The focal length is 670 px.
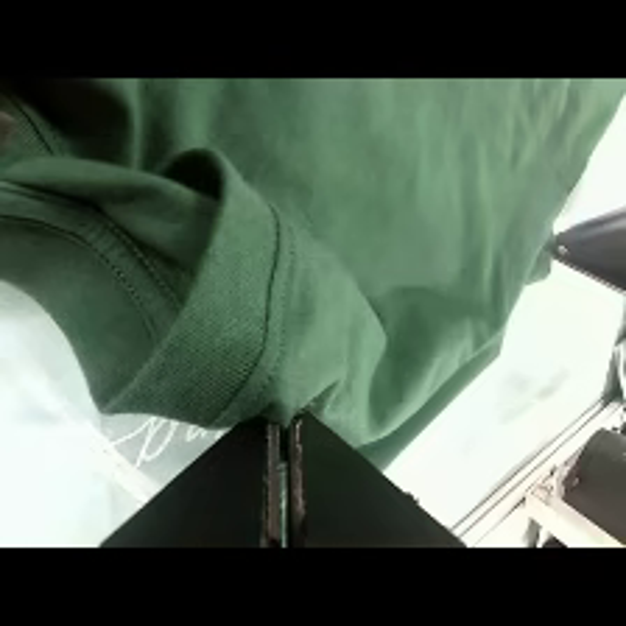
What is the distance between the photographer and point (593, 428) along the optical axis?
59.4 cm

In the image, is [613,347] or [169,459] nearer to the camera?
[169,459]

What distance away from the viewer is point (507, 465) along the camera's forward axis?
1.640ft

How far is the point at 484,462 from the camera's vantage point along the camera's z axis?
46.7 centimetres

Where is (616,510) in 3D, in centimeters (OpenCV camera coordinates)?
(26.0, 14.9, 53.9)

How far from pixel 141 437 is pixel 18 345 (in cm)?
6.2

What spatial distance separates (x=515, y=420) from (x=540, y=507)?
10.5 centimetres

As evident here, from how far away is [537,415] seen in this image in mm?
514

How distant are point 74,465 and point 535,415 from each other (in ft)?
1.264

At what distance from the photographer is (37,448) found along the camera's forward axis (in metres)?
0.210

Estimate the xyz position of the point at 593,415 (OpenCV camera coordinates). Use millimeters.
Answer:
(273, 83, 608)

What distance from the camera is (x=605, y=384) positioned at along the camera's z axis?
61.1 cm

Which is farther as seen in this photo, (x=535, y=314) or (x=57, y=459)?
(x=535, y=314)

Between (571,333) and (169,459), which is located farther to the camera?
(571,333)

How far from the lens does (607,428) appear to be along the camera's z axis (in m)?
0.594

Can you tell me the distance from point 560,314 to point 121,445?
0.361m

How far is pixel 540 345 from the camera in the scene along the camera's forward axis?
1.566ft

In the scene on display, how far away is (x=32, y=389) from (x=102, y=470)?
44 millimetres

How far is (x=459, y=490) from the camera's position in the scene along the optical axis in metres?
0.452

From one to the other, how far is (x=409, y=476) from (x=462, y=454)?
0.060 meters

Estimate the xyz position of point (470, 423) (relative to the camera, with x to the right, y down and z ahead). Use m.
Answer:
(0.115, 0.064, 0.432)
